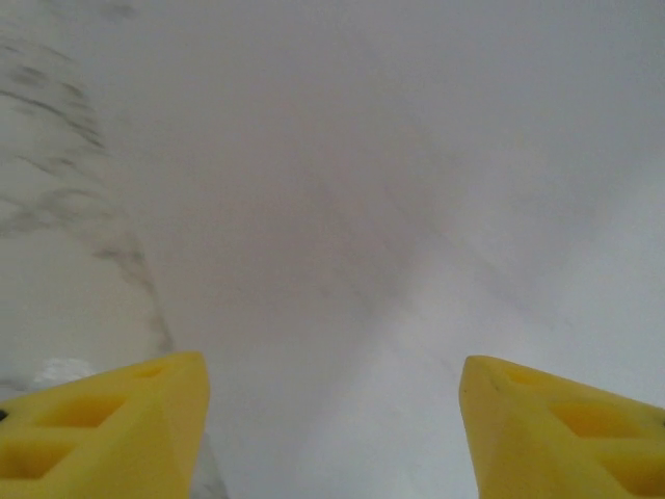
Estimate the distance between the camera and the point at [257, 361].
Approximately 125 mm.
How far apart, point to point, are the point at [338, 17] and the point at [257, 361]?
Around 102 mm.
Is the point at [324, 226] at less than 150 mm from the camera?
yes
